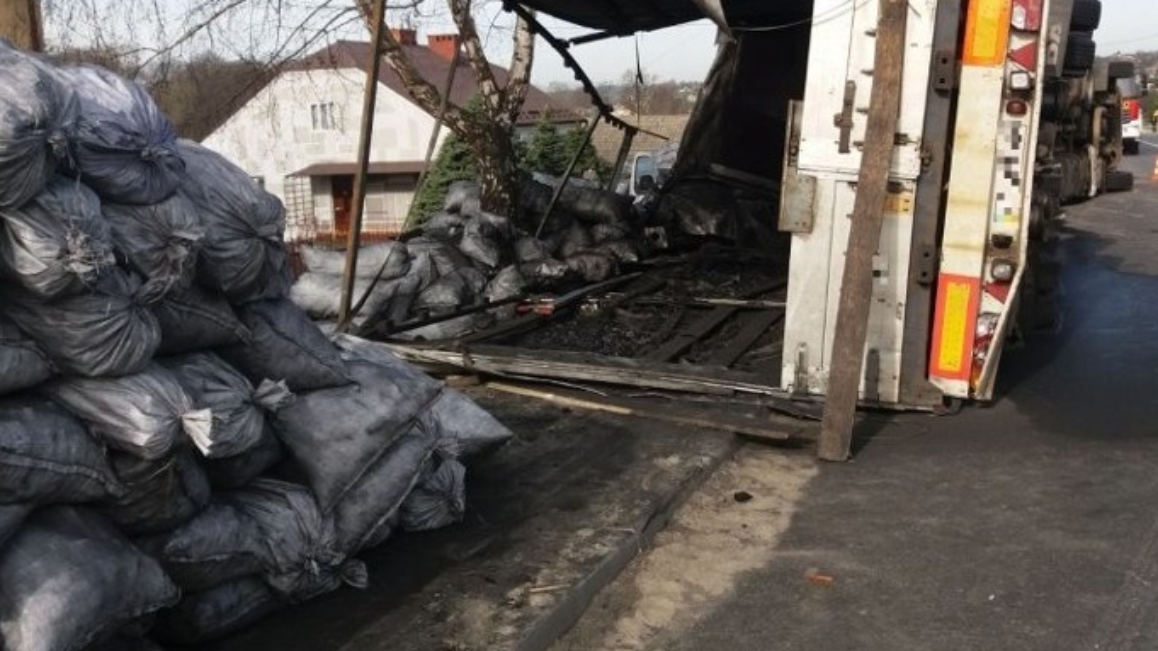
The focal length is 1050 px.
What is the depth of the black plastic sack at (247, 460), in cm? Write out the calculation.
Opposite edges: (212, 484), (280, 441)
True size ~ 25.2 cm
Apparent size = sqrt((280 - 212)**2 + (484 - 441)**2) = 80 px
Depth = focal length * true size / apparent size = 1050 * 25.2 / 80 = 330.8 cm
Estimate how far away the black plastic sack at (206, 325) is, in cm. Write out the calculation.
Opposite edges: (160, 328), (247, 329)
True size ~ 26.9 cm
Apparent size = sqrt((247 - 160)**2 + (329 - 328)**2) = 87 px
Depth = focal length * true size / apparent size = 1050 * 26.9 / 87 = 324.7 cm
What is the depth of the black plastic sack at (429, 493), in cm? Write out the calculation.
Opposite edges: (455, 457), (406, 532)
True size ~ 33.5 cm
Apparent size = sqrt((455 - 406)**2 + (532 - 457)**2) = 90 px
Depth = focal length * true size / apparent size = 1050 * 33.5 / 90 = 390.8 cm
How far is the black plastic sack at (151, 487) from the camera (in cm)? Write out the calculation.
Opposite edges: (105, 503), (209, 503)
True size ~ 27.9 cm
Apparent size = 209 - 105 = 104 px
Depth = focal length * true size / apparent size = 1050 * 27.9 / 104 = 281.7 cm
